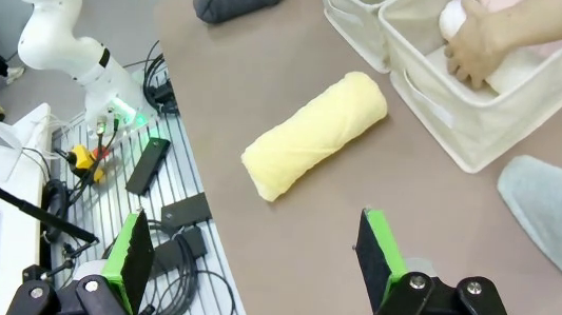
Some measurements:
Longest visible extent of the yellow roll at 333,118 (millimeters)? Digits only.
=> 218
